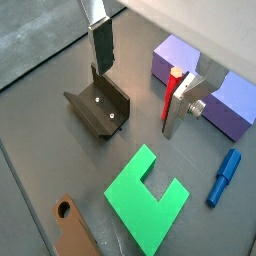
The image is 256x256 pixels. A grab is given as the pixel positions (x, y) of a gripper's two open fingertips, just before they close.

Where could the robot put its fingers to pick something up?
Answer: [[211, 168], [233, 189]]

